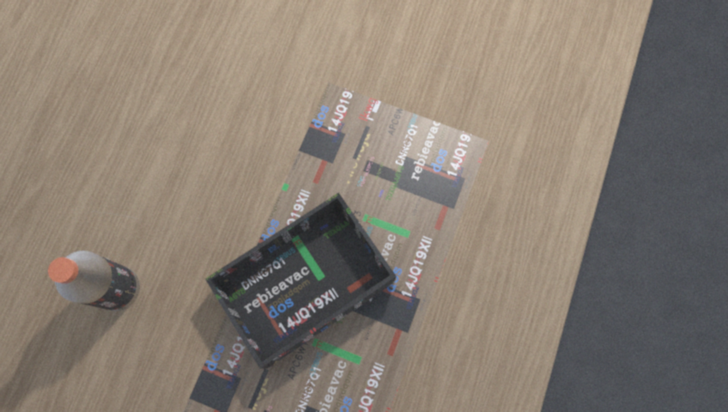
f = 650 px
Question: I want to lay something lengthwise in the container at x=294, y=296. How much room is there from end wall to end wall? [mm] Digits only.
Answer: 205

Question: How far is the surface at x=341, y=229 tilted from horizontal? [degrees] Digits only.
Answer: 0

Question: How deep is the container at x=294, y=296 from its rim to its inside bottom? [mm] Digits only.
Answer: 60

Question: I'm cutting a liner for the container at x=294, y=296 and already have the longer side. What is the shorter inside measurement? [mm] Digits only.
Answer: 130

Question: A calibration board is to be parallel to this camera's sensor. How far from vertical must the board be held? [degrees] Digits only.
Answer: 76

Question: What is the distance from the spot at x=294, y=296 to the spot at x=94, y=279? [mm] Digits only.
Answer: 270

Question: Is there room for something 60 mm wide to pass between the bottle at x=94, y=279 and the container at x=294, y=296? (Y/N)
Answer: Y

